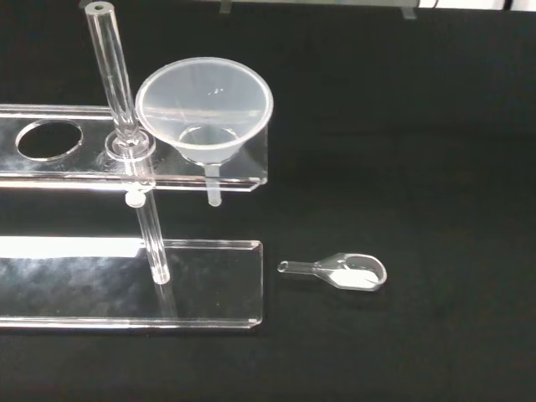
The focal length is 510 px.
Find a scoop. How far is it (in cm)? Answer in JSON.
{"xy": [344, 272], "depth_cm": 51.1}
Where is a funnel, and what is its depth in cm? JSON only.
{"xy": [203, 109], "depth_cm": 38.3}
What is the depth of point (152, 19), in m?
0.830
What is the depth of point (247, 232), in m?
0.551
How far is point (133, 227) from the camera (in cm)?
54.9
